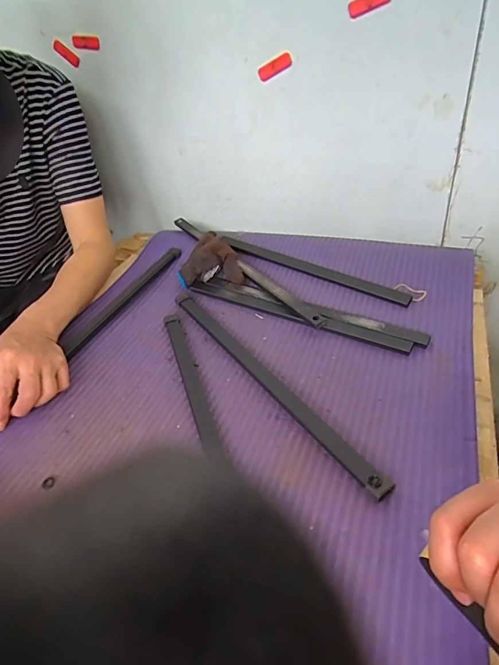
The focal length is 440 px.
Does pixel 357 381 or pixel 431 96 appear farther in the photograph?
pixel 431 96

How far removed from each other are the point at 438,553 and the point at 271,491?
0.239 m

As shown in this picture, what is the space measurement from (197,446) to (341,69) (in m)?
0.617

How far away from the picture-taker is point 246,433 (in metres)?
0.513

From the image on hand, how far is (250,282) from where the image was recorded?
0.756m

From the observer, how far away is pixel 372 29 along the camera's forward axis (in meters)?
0.629

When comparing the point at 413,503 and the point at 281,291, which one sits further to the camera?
the point at 281,291

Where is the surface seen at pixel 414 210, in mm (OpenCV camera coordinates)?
(308, -228, 812)

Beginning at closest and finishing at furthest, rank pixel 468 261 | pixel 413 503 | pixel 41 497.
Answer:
pixel 413 503 → pixel 41 497 → pixel 468 261

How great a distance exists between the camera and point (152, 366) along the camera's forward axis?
63.4 centimetres

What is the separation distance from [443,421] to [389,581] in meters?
0.201

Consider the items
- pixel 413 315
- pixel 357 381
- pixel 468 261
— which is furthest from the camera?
pixel 468 261

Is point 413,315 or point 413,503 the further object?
point 413,315

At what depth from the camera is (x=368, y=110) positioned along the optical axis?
2.349 feet

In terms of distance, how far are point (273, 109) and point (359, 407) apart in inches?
22.27

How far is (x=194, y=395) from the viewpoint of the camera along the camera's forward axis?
0.566m

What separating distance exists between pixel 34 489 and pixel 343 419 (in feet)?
1.170

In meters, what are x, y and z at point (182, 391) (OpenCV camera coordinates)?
(-0.089, 0.077, 0.575)

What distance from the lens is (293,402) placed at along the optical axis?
0.526 metres

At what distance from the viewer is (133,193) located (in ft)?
3.405

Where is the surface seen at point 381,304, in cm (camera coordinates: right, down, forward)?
(21.2, -4.6, 70.4)

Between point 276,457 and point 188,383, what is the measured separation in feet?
0.549

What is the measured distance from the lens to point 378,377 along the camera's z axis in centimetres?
56.9
